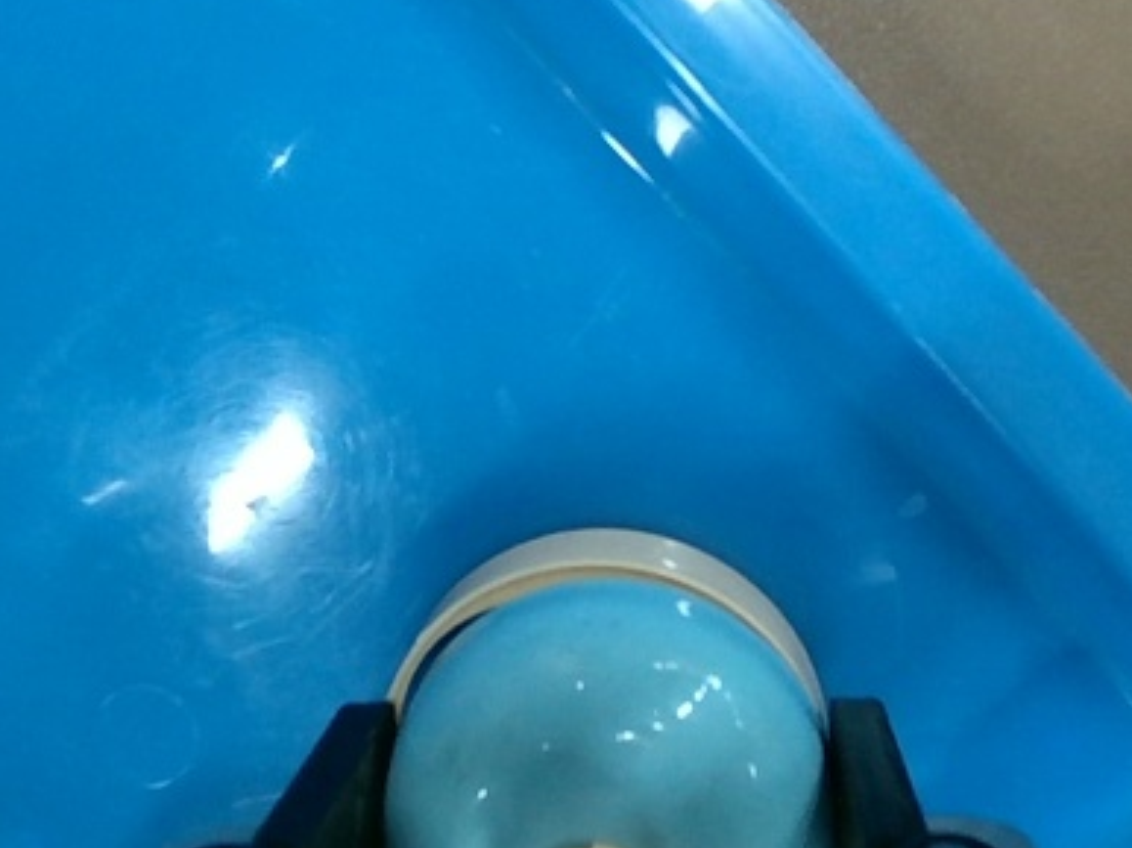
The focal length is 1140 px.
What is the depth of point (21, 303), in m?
0.17
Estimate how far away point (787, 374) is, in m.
0.16
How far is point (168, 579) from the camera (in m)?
0.17
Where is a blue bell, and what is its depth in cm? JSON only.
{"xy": [605, 802], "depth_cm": 12.8}
